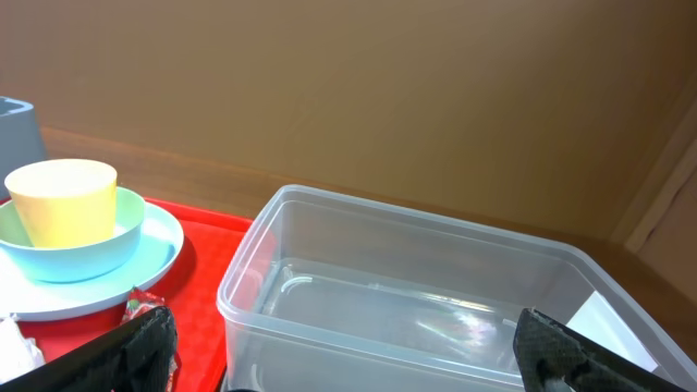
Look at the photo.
With the plate seen at (41, 301) held still, would the gripper need to move right to line up with it? Return a boolean.
false

Does the cup seen at (61, 190) need to be pushed right or left to be horizontally centred in the photo?
right

Straight-line check: does the light-blue bowl seen at (69, 265) lie more than 0.1 meters from the fingertips? Return a boolean.
true

To reach the plate seen at (41, 301), which vertical direction in the picture must the cup seen at (61, 190) travel?
down

